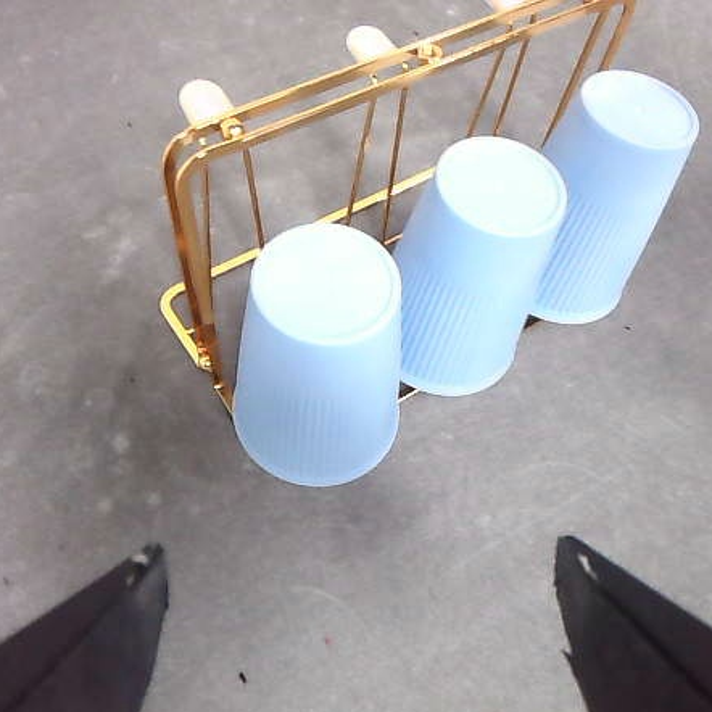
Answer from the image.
[request] From this photo, how wide is the cups at (316,372)?
[reply] About 60 millimetres, judging by the image.
[request] What distance is the cupholder at (197,244) from the camera at?
[reply] Depth: 305 millimetres.
[request] How long is the cups at (316,372) please?
[reply] around 108 millimetres
